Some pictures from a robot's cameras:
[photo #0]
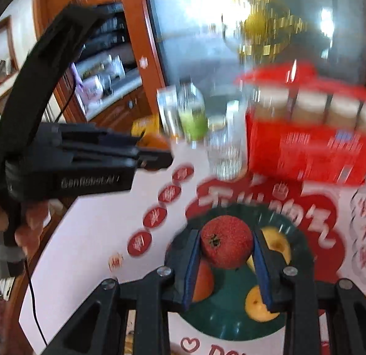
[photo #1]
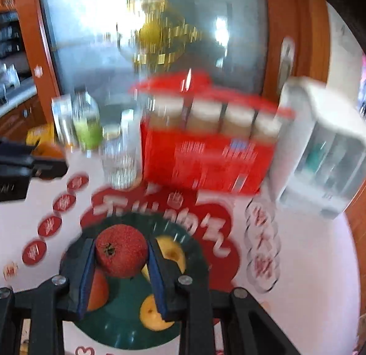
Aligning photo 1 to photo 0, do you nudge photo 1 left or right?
right
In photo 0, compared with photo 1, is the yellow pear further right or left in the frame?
right
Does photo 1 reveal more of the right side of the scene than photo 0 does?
yes
